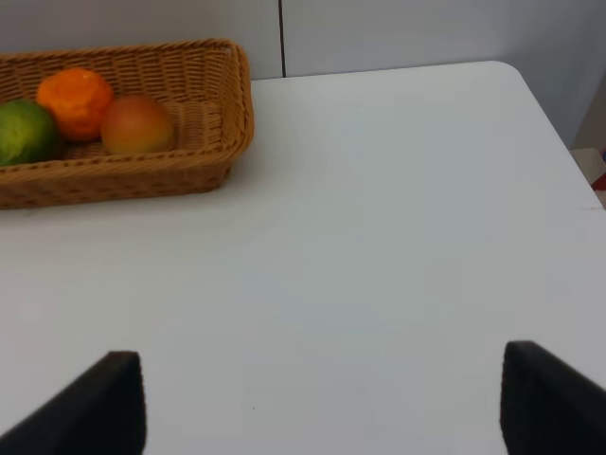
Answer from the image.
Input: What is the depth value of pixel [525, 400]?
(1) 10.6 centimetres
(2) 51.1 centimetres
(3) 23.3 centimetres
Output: 1
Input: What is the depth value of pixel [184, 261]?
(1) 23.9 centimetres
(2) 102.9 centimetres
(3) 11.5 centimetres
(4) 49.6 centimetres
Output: 4
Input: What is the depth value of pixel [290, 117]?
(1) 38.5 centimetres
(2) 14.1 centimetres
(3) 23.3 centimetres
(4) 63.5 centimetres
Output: 4
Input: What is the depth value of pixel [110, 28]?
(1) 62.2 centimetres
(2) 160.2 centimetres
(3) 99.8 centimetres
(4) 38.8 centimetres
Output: 1
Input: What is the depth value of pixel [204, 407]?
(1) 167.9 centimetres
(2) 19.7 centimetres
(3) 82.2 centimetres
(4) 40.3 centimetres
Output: 4
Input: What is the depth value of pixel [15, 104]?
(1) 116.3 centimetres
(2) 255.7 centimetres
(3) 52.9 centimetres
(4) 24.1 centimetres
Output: 3
